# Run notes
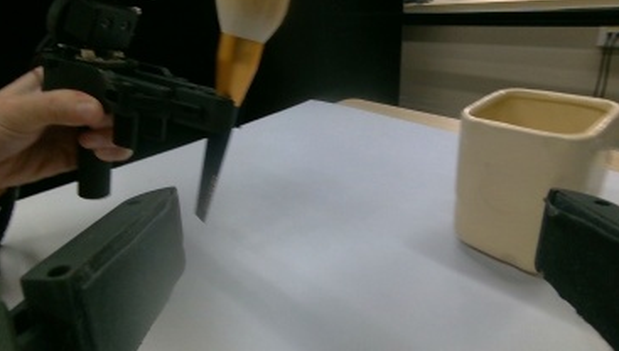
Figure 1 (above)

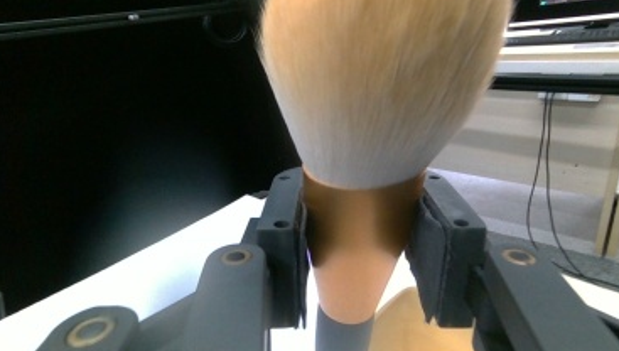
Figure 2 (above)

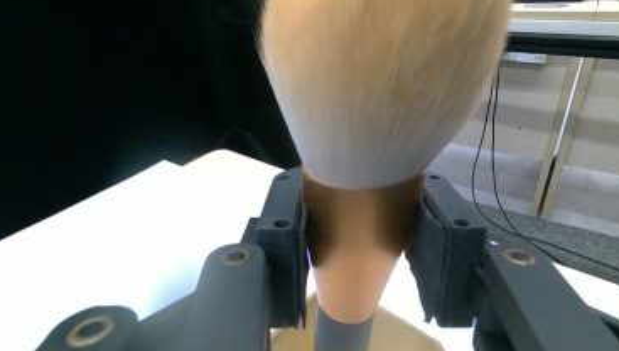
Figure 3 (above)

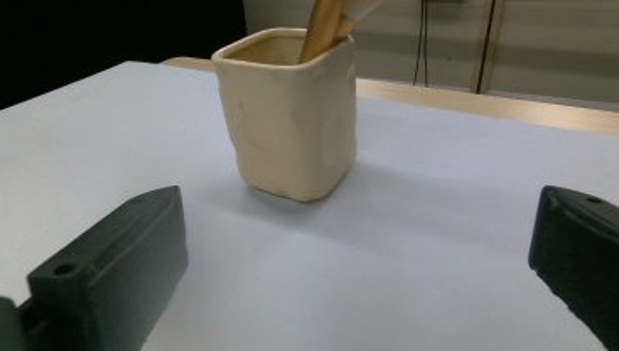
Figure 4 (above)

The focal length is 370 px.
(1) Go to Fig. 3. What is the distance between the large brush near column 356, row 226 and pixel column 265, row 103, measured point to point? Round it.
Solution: roughly 49 in
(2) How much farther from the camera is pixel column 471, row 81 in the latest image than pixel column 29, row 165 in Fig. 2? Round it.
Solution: 13 in
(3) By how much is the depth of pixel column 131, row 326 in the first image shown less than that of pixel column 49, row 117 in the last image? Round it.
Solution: 16 in
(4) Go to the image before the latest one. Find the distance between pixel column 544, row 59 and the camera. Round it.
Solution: roughly 44 in
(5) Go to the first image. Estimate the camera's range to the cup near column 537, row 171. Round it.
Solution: roughly 8 in
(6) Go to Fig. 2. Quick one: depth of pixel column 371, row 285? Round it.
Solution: roughly 4 in
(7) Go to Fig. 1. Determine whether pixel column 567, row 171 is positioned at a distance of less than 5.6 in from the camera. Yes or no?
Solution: no
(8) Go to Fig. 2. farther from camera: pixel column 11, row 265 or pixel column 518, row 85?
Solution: pixel column 11, row 265
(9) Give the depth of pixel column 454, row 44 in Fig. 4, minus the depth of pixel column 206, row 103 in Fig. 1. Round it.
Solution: 44 in
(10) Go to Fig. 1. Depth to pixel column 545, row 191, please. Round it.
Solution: roughly 8 in
